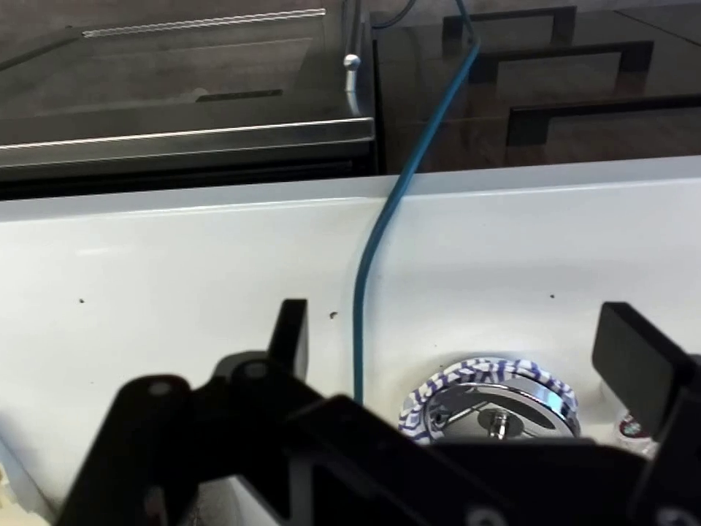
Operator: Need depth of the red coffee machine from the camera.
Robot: no red coffee machine visible
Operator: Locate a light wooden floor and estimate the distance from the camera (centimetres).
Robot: not in view
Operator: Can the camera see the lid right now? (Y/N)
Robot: Y
